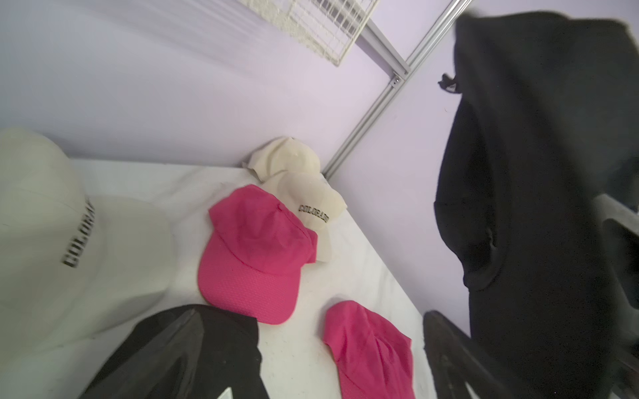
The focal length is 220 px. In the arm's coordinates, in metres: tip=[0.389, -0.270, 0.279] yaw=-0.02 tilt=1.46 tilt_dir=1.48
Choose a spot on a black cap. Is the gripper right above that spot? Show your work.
Black cap: at (229, 360)
Where the gripper would land: below the image
Error right in the image ~ 0.020 m
Error up in the image ~ 0.052 m
Image right, in the arm's axes = (cos(yaw), sin(yaw)) = (cos(-0.02), sin(-0.02)) = (1.000, -0.020)
Image up, in the arm's axes = (-sin(yaw), cos(yaw)) = (0.020, 1.000)
Move = error right * image right + error up * image up = 0.020 * (1.000, -0.020) + 0.052 * (0.020, 1.000) = (0.021, 0.052) m
Target = tip + move = (0.389, -0.270) + (0.021, 0.052) = (0.410, -0.218) m
Length of the move = sqrt(0.021**2 + 0.052**2) = 0.056 m
Lined up (within 0.02 m)? 0.056 >= 0.02, so no
